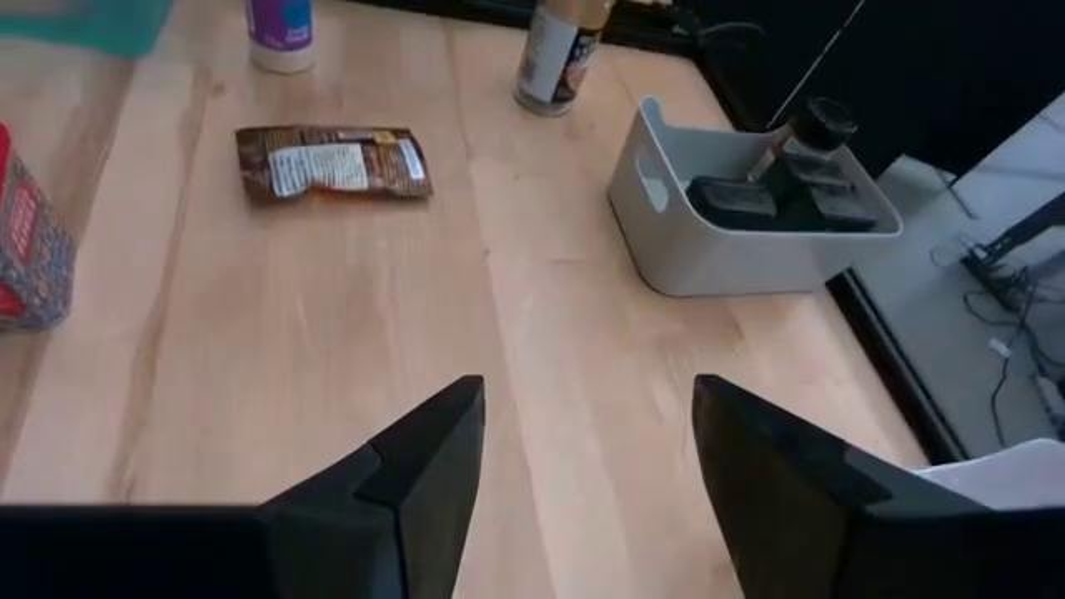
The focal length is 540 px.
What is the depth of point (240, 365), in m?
0.287
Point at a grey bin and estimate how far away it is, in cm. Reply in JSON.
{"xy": [696, 258], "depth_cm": 37.2}
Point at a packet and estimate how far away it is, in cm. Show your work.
Position in the image: (353, 160)
Opposite edges: (240, 166), (423, 158)
Apparent size = √((423 − 240)² + (166 − 158)²) = 183 px
Real size ≈ 12.1 cm
Depth = focal length × real size ÷ apparent size = 540 × 12.1 ÷ 183 = 35.7 cm
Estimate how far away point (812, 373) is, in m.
0.403
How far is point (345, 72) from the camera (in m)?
0.449
